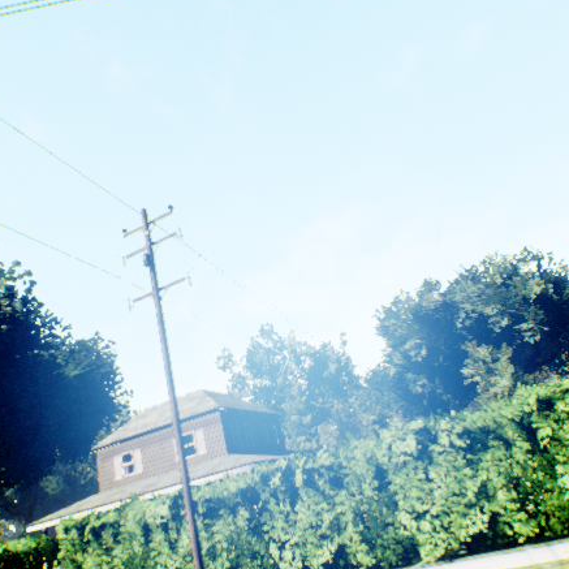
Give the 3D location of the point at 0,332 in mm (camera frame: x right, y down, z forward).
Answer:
(-31534, 5735, 45349)

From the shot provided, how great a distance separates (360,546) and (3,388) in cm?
5002

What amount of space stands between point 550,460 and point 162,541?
10858 mm

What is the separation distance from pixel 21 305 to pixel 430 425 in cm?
5424

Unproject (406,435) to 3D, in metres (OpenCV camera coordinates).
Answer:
(3.11, 3.93, 10.33)

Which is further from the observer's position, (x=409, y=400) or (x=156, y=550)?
(x=409, y=400)

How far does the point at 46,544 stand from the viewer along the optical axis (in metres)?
23.3

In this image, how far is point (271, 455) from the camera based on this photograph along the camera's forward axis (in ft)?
85.9

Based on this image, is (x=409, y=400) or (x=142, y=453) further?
(x=409, y=400)

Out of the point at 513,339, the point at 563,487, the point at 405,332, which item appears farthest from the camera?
the point at 513,339

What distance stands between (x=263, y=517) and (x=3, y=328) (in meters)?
47.9

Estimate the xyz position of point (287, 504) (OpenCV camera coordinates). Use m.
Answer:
(0.07, 6.12, 10.88)

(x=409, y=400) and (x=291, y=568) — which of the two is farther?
(x=409, y=400)

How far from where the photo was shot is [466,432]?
10166mm

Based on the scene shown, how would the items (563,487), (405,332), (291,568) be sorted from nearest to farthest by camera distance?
(563,487) → (291,568) → (405,332)

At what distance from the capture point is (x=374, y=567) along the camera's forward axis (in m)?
10.5

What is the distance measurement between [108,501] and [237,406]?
9.82 meters

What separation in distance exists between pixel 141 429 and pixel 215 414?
602 cm

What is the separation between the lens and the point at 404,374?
54558 millimetres

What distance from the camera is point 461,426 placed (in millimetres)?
10119

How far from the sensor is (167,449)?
2654cm

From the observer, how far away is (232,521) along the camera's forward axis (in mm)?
11352

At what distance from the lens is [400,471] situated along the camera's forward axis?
10.3 m
